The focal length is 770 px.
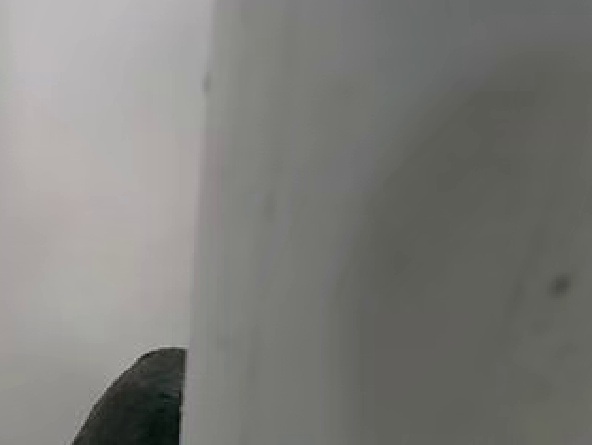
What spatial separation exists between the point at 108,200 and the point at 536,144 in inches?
14.10

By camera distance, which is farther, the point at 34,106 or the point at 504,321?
the point at 34,106

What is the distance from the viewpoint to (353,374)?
5.7cm

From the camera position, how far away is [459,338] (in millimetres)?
56

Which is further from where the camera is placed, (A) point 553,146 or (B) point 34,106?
(B) point 34,106

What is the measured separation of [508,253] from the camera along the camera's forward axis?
0.180 feet

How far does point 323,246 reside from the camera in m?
0.06

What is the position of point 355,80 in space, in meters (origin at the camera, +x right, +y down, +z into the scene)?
(0.004, -0.010, 0.054)

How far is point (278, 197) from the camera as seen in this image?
0.08 m

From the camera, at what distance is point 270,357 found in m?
0.06

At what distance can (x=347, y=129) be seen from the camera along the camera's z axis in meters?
0.06

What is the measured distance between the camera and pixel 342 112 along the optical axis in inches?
2.13

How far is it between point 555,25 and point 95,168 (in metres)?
0.36

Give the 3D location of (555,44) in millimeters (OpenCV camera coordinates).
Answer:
(17, -12, 54)

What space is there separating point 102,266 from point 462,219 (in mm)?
368

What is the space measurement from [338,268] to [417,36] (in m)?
0.02

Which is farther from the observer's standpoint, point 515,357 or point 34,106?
point 34,106

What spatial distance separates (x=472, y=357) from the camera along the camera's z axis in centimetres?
5.6

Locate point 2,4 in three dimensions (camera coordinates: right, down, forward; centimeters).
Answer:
(-13.6, -10.0, 35.7)
